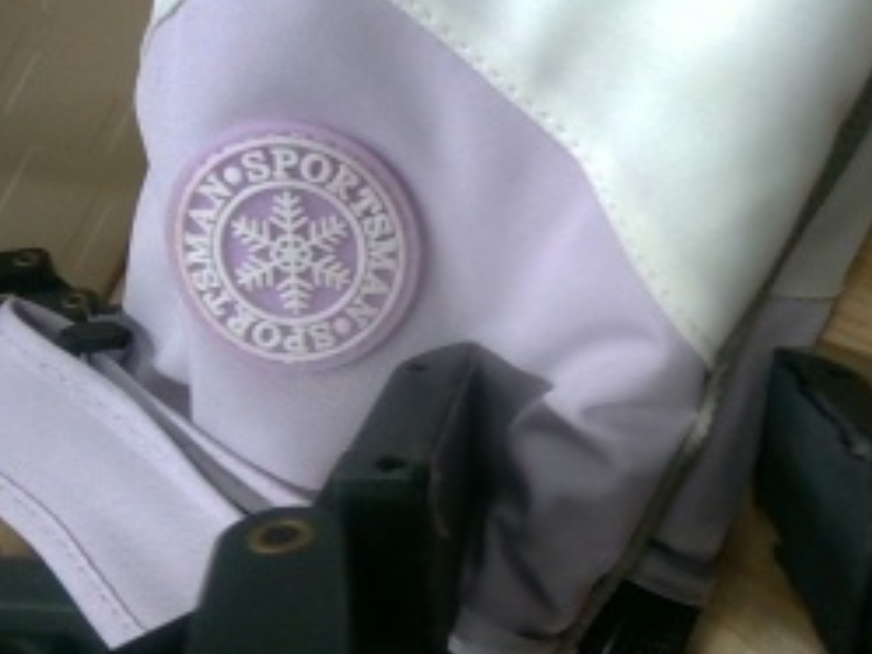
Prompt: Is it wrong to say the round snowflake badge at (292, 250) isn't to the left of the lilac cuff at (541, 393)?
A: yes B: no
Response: A

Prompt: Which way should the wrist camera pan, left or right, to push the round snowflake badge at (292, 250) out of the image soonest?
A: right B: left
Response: A

